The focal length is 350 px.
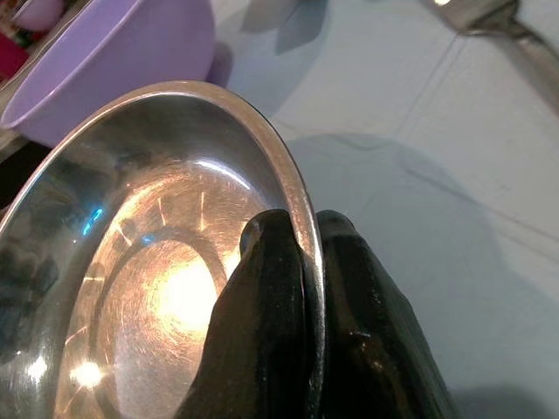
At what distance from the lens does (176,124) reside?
0.134 metres

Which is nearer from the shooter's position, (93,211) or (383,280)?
(383,280)

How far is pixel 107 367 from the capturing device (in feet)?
0.449

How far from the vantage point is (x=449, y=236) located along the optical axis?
111 mm

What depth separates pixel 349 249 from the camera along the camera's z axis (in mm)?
70

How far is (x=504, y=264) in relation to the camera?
9.9cm

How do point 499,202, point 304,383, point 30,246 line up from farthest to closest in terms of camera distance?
point 30,246
point 499,202
point 304,383

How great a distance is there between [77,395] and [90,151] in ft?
0.328

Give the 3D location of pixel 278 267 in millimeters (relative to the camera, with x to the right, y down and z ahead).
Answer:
(0, 12, 66)

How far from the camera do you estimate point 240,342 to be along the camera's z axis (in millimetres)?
57

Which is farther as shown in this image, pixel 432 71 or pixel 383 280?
pixel 432 71

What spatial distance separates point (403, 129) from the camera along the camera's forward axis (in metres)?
0.138

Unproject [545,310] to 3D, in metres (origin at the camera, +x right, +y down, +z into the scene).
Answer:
(0.067, 0.027, 0.090)

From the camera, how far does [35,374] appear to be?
0.490ft

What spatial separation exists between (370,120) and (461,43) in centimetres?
4.5

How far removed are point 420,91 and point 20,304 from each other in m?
0.192

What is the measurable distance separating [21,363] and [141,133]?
0.110 m

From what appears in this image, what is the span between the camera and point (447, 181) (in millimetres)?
119

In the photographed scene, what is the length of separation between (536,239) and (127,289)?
0.146 m

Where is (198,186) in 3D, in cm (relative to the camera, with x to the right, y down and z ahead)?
(-3.3, -0.7, 14.5)

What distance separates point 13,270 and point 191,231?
86 millimetres

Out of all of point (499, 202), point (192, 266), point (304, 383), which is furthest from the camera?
point (192, 266)
